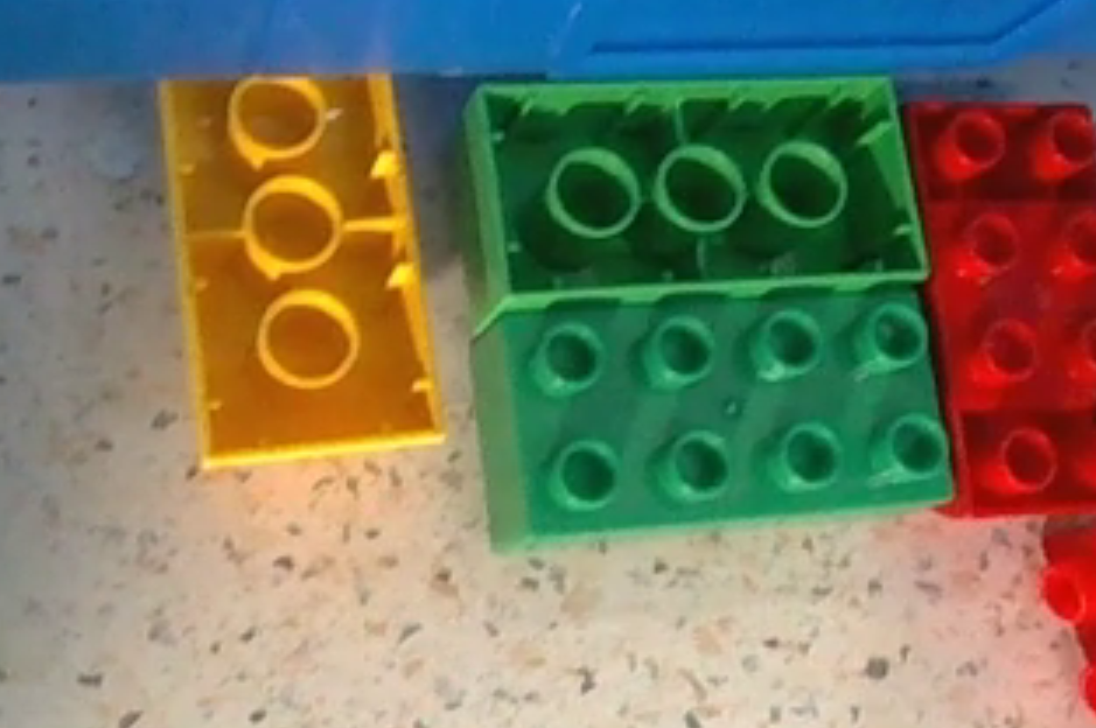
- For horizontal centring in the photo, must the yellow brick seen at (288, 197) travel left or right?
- right
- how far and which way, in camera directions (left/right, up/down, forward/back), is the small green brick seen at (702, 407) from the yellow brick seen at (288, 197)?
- 5.7 centimeters right, 2.8 centimeters down and 0.5 centimeters forward
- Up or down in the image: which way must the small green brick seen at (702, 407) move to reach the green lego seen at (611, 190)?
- up
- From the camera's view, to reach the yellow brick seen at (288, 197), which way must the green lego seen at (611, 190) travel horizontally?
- left
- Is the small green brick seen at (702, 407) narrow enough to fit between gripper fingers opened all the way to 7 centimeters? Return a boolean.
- true
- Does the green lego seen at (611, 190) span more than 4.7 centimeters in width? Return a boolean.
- false
